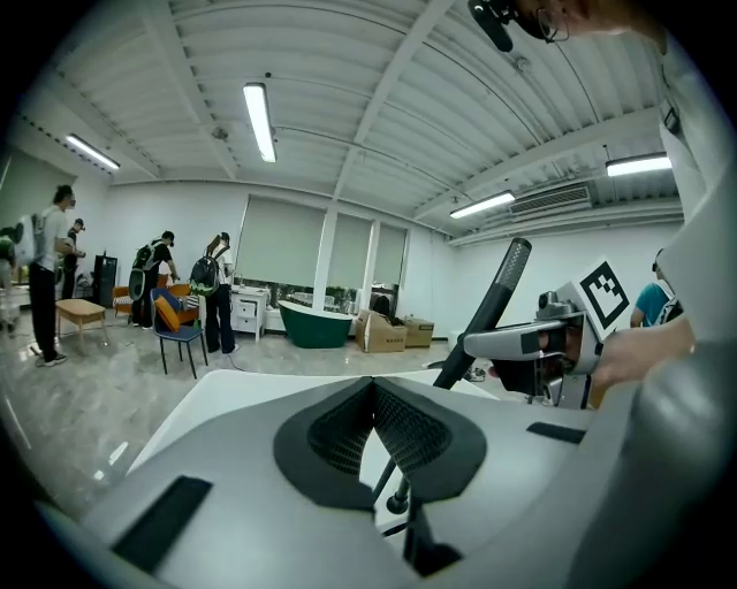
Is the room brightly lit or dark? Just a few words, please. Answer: Brightly lit
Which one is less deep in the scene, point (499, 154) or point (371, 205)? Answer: point (499, 154)
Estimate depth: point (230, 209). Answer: 2.46 m
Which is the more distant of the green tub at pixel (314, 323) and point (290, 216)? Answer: point (290, 216)
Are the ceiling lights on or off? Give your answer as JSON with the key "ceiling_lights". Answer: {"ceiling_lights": "on"}
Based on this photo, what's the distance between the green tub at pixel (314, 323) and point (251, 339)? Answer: 1.08 m
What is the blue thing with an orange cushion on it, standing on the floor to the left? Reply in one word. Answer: Chair
